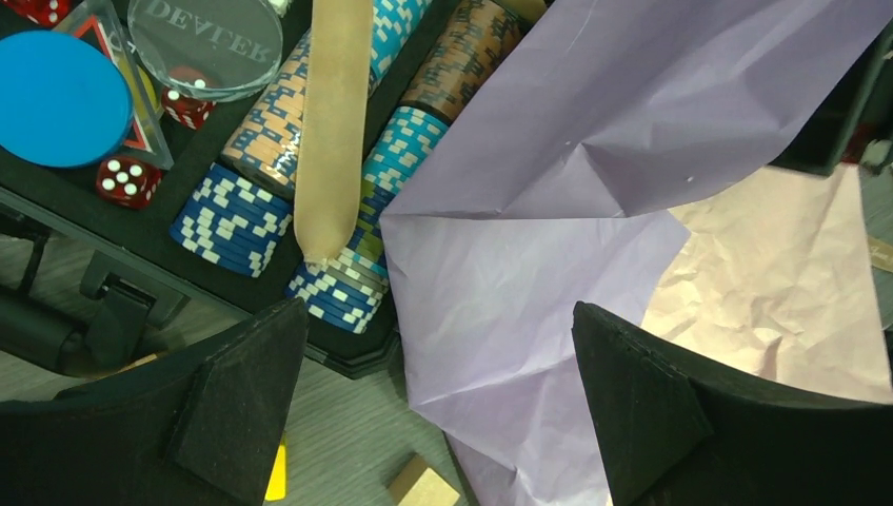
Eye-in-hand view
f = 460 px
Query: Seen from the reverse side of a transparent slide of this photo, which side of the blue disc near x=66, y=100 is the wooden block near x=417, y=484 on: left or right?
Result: left
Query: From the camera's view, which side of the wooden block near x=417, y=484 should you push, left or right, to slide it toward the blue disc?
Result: right
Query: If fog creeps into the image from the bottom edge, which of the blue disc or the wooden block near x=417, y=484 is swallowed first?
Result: the wooden block
